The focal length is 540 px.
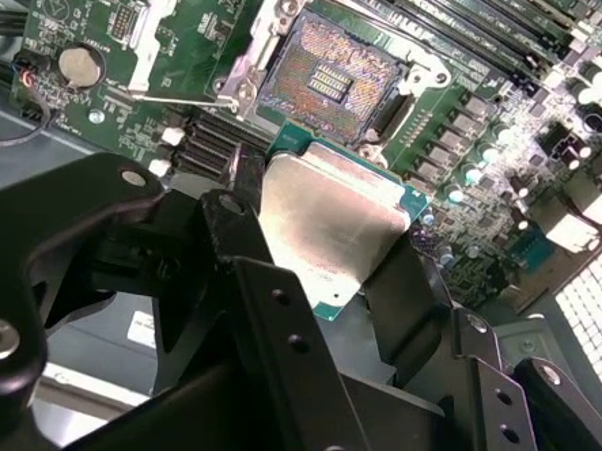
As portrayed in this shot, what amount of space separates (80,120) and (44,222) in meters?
0.224

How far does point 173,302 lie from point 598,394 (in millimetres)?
226

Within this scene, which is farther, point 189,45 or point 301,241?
point 189,45

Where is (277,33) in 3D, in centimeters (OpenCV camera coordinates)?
(-1.1, -9.0, 25.3)

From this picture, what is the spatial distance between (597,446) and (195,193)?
0.094 meters

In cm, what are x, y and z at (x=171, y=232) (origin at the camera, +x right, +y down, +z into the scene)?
(-2.6, 0.2, 10.6)

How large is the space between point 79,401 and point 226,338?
0.395ft

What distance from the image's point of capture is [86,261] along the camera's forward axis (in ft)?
0.321

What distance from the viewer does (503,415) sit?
0.090 m

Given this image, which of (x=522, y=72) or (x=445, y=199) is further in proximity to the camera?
(x=445, y=199)

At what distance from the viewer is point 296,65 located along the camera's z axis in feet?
0.867

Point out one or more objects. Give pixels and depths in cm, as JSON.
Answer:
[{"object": "cpu cover", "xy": [152, 25], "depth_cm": 20.8}]

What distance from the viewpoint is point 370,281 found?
0.509 ft

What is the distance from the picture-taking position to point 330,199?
14.1 centimetres

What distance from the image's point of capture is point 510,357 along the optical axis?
0.917 feet

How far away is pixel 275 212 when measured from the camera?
14.3cm

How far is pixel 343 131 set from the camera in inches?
11.15

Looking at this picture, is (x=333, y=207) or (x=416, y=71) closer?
(x=333, y=207)
